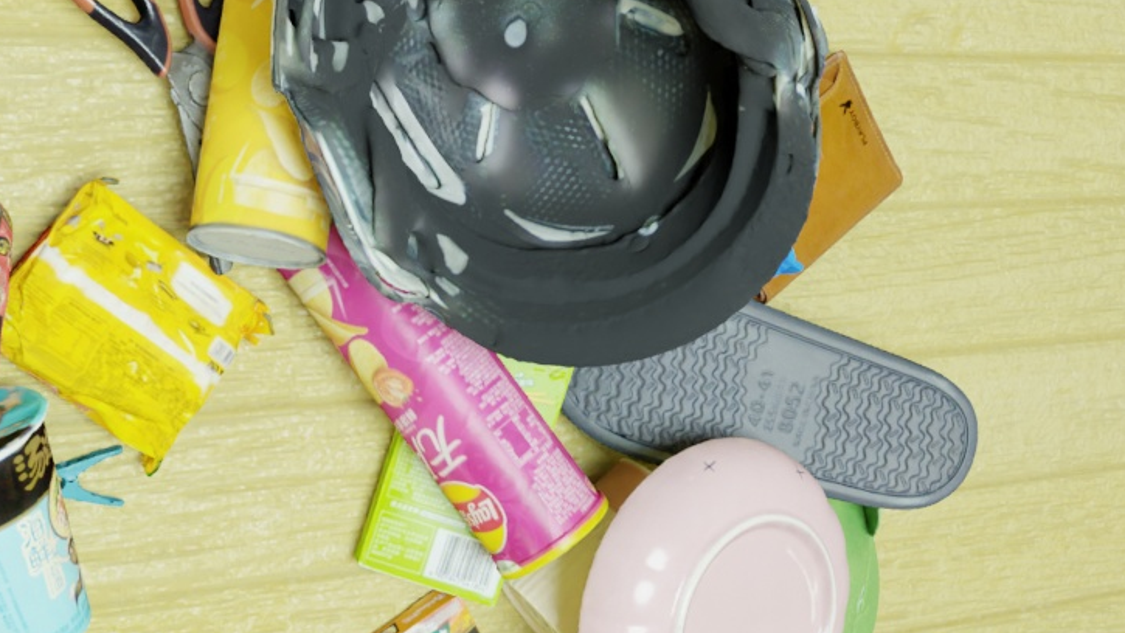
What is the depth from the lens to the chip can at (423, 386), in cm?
76.5
